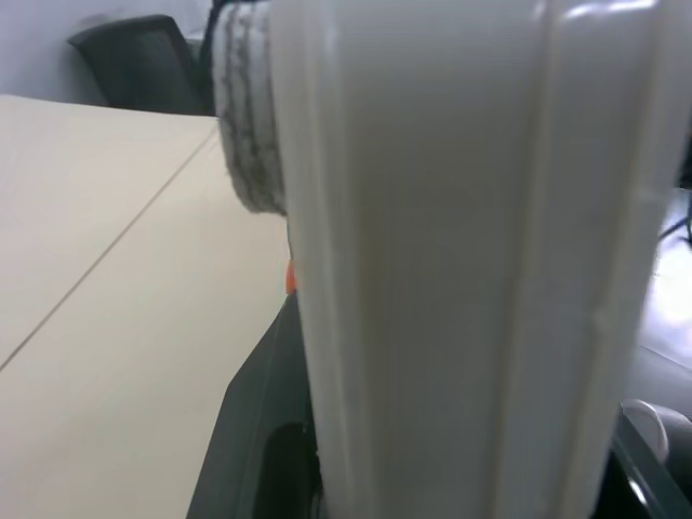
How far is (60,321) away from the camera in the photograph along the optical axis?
33.2cm

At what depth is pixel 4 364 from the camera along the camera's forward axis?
303 mm

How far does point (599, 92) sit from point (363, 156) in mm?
29

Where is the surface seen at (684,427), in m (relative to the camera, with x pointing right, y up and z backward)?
(0.314, -0.154, -0.389)

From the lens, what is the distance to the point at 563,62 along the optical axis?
0.159 feet

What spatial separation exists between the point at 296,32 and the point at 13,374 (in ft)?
1.163

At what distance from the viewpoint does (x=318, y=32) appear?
48 mm

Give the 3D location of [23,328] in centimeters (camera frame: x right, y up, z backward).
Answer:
(-25.1, -5.2, -32.7)

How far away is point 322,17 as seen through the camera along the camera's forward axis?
4.8 centimetres

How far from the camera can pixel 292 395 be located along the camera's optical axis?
0.062 m

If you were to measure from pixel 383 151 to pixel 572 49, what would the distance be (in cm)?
2.4

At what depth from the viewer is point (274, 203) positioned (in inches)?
2.40

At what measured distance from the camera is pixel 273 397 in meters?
0.062

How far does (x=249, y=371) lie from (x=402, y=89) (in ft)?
0.151

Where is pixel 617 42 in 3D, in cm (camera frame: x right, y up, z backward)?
(3.1, 2.5, -4.7)

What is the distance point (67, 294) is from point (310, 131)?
0.380m

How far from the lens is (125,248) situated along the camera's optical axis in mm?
393

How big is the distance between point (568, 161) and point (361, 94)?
27mm
